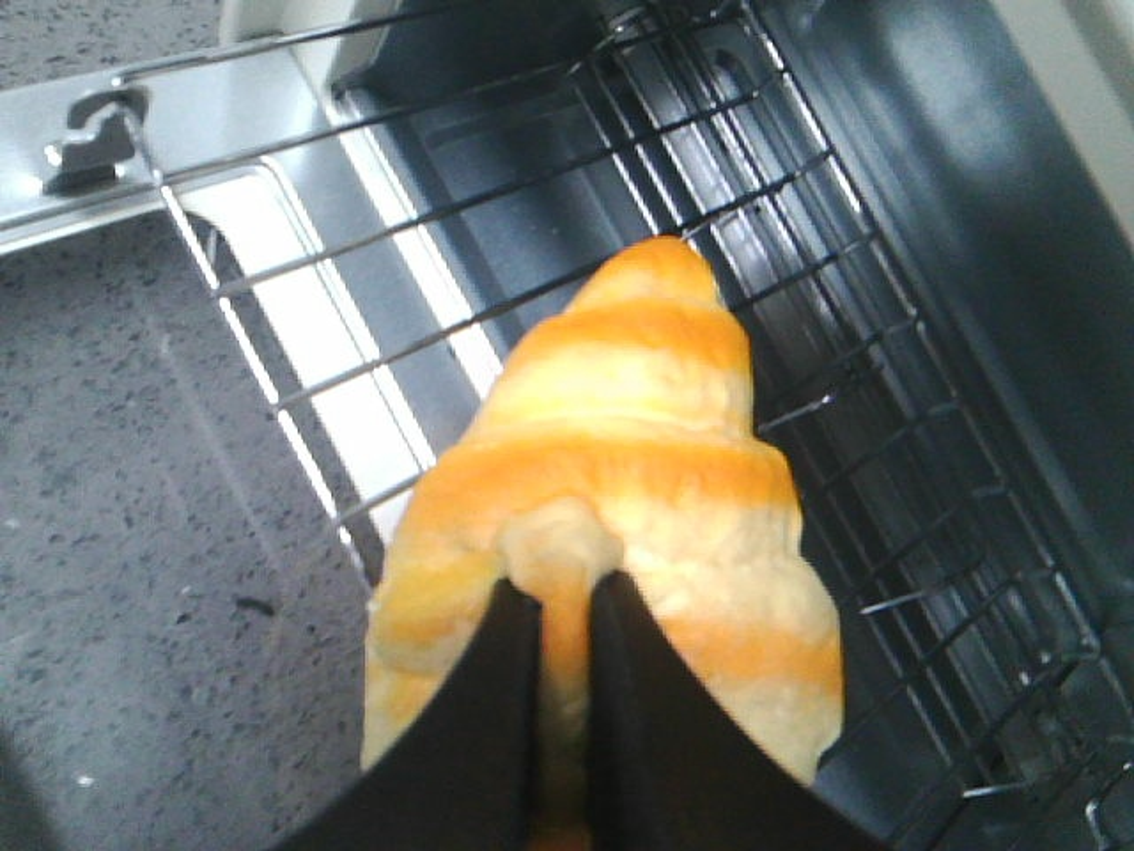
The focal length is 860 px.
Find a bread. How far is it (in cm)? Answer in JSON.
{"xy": [608, 456], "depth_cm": 11.8}
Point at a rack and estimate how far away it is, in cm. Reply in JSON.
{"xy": [683, 124], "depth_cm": 27.0}
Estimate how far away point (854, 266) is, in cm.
30.2
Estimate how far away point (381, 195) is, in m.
0.220
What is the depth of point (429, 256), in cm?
22.2
